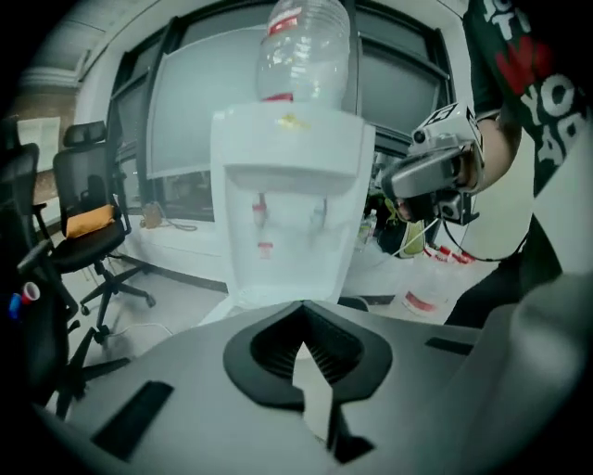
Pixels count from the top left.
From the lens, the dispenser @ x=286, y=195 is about 25.8 cm away.
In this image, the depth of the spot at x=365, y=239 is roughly 78.5 cm.
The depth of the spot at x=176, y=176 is 90.5 cm.
